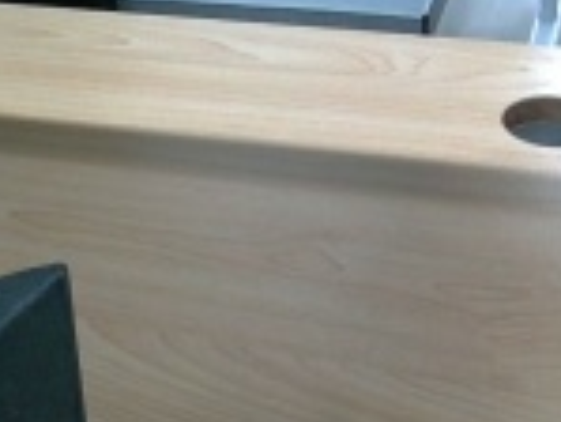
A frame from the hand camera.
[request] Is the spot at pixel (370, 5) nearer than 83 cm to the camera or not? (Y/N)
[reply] N.
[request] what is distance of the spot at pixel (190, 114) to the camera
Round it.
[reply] Somewhere near 44 cm.
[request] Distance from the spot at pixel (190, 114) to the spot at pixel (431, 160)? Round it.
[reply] The distance is about 13 cm.
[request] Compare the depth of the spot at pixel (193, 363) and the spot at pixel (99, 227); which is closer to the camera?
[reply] The spot at pixel (193, 363) is nearer.
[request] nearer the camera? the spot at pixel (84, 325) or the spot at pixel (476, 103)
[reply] That would be the spot at pixel (84, 325).
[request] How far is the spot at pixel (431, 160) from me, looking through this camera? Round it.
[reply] I'd estimate 38 cm.
